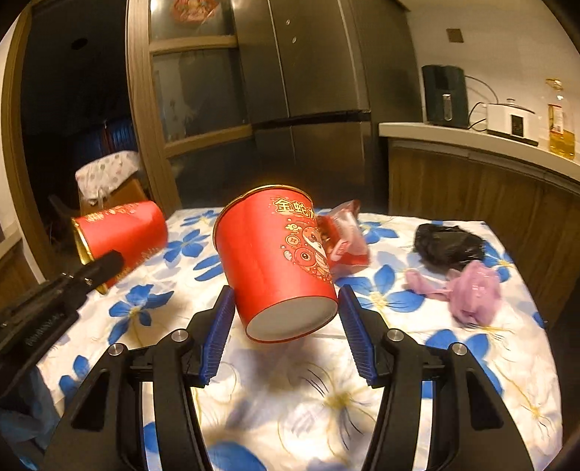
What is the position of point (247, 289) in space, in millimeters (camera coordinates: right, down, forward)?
(-21, 26, 109)

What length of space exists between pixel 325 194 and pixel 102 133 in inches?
240.12

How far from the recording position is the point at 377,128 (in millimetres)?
745

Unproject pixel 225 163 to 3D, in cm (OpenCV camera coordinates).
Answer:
(-36.3, -40.9, 121.9)

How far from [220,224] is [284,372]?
12.7cm

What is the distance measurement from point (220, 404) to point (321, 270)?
0.14 metres

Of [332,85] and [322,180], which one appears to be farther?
[322,180]

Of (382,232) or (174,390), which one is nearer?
(174,390)

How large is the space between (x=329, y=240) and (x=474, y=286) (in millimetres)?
164

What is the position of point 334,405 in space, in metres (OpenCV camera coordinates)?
(0.033, 0.124, 0.133)

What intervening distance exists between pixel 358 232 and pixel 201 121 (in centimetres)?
116.2

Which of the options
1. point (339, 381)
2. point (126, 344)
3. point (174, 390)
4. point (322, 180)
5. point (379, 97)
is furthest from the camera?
point (322, 180)

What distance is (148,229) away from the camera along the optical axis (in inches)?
6.82

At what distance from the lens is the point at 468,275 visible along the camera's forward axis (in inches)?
6.77

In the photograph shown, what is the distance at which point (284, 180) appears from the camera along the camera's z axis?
113.1cm

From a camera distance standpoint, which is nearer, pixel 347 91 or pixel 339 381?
pixel 339 381

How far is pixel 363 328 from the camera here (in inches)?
3.19

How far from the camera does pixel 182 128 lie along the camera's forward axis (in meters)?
1.01

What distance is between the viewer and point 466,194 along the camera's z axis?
0.60 m

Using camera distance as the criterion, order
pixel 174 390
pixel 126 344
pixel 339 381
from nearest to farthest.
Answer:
1. pixel 174 390
2. pixel 339 381
3. pixel 126 344

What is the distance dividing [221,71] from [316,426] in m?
1.46

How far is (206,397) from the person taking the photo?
145 millimetres

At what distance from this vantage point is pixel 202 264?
0.32 m
